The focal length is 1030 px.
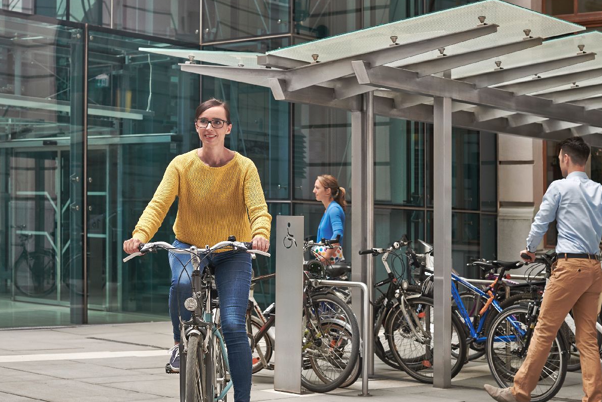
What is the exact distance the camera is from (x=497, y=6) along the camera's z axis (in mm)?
6662

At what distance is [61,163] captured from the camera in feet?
42.9

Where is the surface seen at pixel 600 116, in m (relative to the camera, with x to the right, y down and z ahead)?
(3.10, -0.88, 10.61)

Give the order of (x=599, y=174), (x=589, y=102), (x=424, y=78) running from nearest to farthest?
(x=424, y=78), (x=589, y=102), (x=599, y=174)

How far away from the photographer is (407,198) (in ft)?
50.2

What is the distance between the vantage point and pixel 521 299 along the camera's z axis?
8.47m

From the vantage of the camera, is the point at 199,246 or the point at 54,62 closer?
the point at 199,246

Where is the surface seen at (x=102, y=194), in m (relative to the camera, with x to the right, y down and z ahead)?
(-2.57, -0.09, 13.51)

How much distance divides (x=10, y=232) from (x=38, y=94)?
5.69 ft

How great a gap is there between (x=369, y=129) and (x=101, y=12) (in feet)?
26.5

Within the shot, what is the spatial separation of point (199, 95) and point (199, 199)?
30.5ft

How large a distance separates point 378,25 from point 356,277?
2461 millimetres

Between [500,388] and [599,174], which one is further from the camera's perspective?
[599,174]

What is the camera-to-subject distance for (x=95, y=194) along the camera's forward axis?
1344cm

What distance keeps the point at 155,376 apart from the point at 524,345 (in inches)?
121

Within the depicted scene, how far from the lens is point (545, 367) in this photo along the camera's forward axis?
7471 millimetres

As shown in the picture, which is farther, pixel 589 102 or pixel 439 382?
pixel 589 102

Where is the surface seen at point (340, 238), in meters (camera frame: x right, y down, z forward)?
(0.37, 0.34, 9.56)

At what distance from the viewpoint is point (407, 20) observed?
704 centimetres

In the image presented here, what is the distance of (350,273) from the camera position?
29.8 ft

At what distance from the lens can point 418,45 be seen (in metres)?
7.53

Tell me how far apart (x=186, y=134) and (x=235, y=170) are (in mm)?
8999

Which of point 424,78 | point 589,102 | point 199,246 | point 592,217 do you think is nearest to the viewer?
point 199,246
